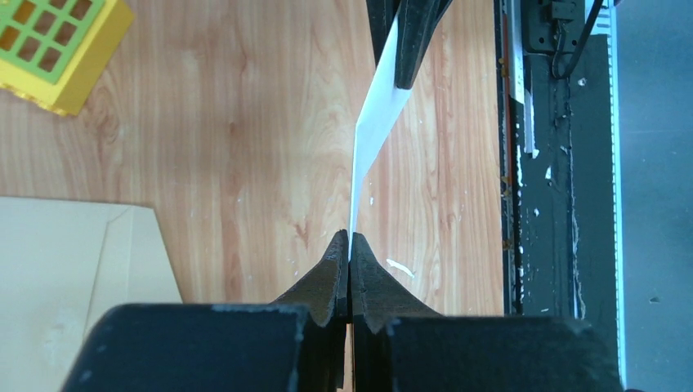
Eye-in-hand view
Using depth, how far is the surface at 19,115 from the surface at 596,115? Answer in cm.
Close to 54.2 centimetres.
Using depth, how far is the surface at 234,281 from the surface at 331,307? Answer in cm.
Close to 26.0 centimetres.
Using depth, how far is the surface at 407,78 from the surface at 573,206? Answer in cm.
Close to 32.0 centimetres.
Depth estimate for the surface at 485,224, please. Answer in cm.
It's about 35.9 centimetres away.
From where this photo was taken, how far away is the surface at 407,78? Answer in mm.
147 millimetres from the camera.
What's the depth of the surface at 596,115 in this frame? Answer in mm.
Looks like 382 millimetres.
